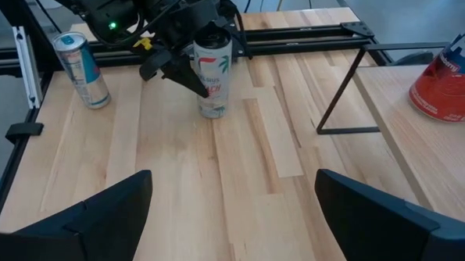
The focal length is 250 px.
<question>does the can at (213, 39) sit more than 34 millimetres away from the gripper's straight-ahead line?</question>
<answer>Yes.</answer>
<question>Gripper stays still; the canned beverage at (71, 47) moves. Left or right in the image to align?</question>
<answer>Right.</answer>
